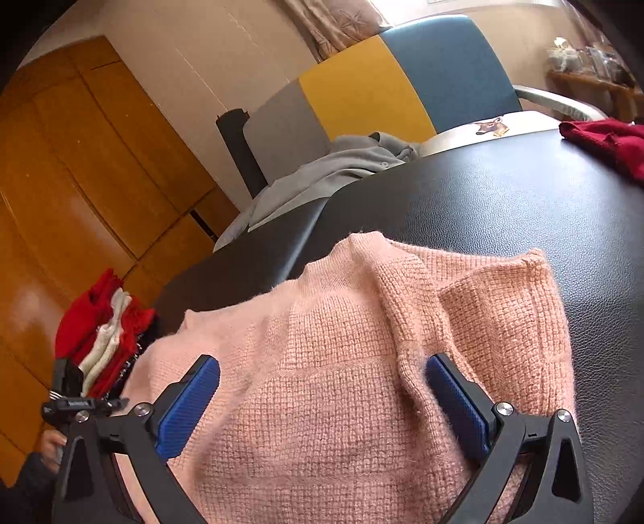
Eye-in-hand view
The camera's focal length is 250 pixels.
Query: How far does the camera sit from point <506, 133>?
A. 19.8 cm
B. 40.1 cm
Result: B. 40.1 cm
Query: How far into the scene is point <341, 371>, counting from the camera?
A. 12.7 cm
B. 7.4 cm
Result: A. 12.7 cm
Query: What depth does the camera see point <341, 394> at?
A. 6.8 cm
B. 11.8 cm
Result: B. 11.8 cm
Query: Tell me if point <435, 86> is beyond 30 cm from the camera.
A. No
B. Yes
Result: B. Yes
